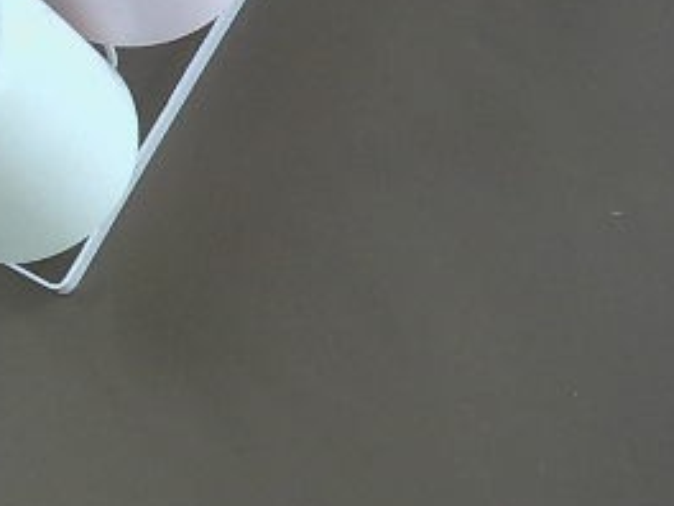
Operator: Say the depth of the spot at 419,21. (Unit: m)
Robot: About 0.452 m.
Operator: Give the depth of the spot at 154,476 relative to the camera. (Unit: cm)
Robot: Somewhere near 42.3 cm.
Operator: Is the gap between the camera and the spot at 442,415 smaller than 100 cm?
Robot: Yes.
